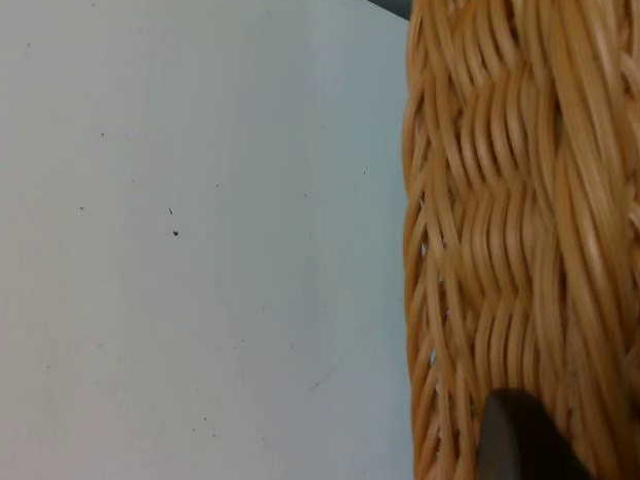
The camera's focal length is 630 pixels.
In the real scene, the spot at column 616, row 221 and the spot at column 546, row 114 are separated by 2.2 centimeters, point to point.
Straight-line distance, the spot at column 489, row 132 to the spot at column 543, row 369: 4.8 centimeters.
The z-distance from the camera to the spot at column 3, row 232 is 24.8 centimeters.
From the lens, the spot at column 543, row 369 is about 10.5 centimeters away.
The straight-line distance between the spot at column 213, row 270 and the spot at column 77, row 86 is 10.3 centimeters.
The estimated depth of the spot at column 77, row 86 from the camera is 28.3 centimeters.
